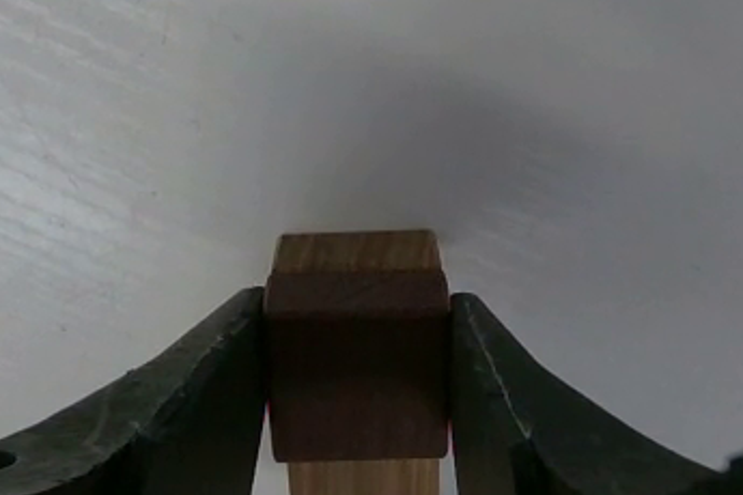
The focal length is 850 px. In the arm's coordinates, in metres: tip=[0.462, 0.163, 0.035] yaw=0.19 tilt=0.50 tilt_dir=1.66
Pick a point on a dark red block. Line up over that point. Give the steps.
Dark red block: at (358, 377)
Going straight down, the gripper lands at: (356, 311)
Offset right in the picture ≈ 0.000 m
Offset up in the picture ≈ -0.004 m
Picture right, in the arm's axes = (cos(yaw), sin(yaw)) = (cos(0.19), sin(0.19)) = (0.982, 0.189)
Picture up, in the arm's axes = (-sin(yaw), cos(yaw)) = (-0.189, 0.982)
Move = offset right * picture right + offset up * picture up = 0.000 * (0.982, 0.189) + (-0.004) * (-0.189, 0.982) = (0.001, -0.004) m
New position = tip + move = (0.462, 0.163) + (0.001, -0.004) = (0.463, 0.159) m
Length of the move = sqrt(0.001^2 + (-0.004)^2) = 0.004 m
Already lined up (within 0.02 m)? 0.004 < 0.02, so yes
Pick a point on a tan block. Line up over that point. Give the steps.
Tan block: at (365, 493)
Going straight down, the gripper lands at: (356, 311)
Offset right in the picture ≈ 0.002 m
Offset up in the picture ≈ -0.039 m
Picture right, in the arm's axes = (cos(yaw), sin(yaw)) = (cos(0.19), sin(0.19)) = (0.982, 0.189)
Picture up, in the arm's axes = (-sin(yaw), cos(yaw)) = (-0.189, 0.982)
Move = offset right * picture right + offset up * picture up = 0.002 * (0.982, 0.189) + (-0.039) * (-0.189, 0.982) = (0.009, -0.038) m
New position = tip + move = (0.462, 0.163) + (0.009, -0.038) = (0.471, 0.125) m
Length of the move = sqrt(0.009^2 + (-0.038)^2) = 0.039 m
Already lined up (within 0.02 m)? 0.039 >= 0.02, so no
